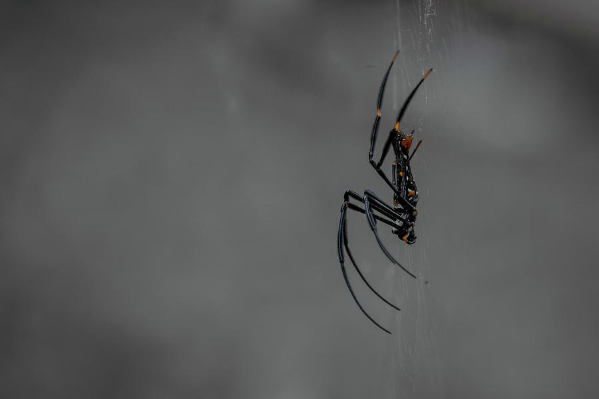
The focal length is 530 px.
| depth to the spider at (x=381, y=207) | 18.9 cm |
